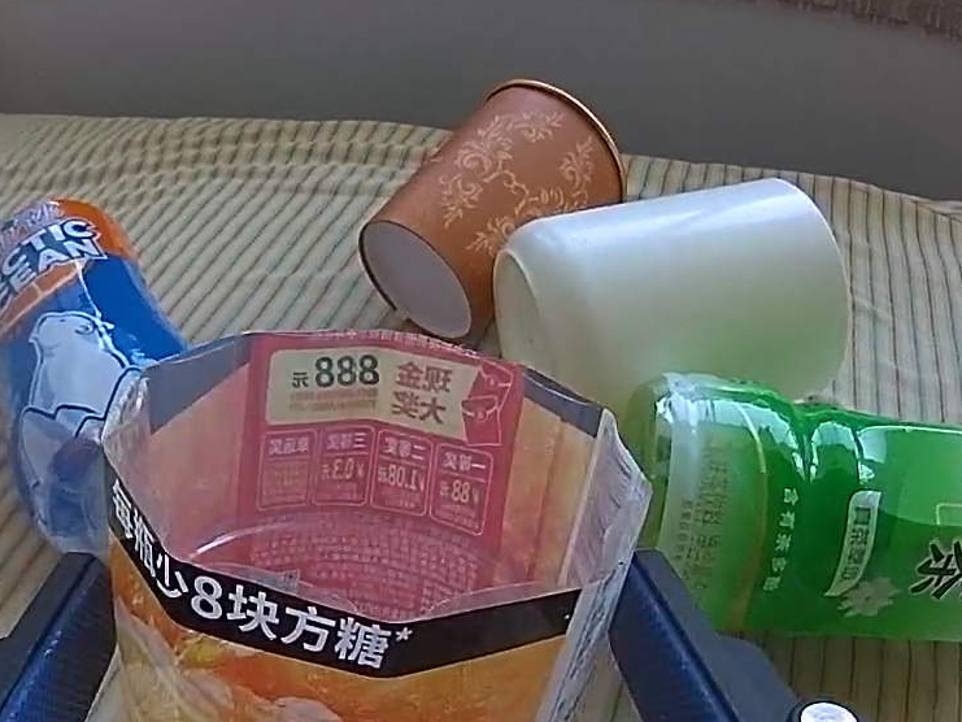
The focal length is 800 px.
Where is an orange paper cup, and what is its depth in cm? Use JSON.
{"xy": [534, 152], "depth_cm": 26.8}
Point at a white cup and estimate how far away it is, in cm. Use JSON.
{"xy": [728, 281], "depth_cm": 20.3}
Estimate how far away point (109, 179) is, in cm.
40.1
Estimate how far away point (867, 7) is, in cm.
36.2
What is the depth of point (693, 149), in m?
0.458
